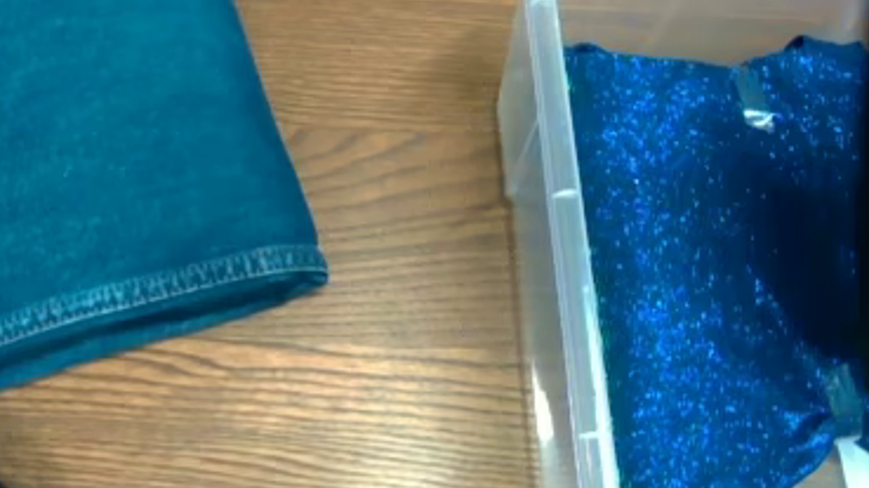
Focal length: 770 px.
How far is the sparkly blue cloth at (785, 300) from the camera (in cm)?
35.4
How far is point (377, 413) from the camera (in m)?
0.363
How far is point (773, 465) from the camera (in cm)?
32.1
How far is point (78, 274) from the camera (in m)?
0.331
